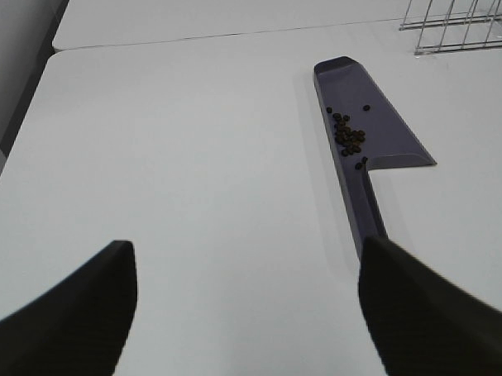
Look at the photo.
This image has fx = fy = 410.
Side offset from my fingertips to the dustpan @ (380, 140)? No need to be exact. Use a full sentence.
Lining my fingers up with the dustpan @ (380, 140) takes a sideways move of 0.17 m right.

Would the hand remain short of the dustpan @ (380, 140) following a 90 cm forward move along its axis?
no

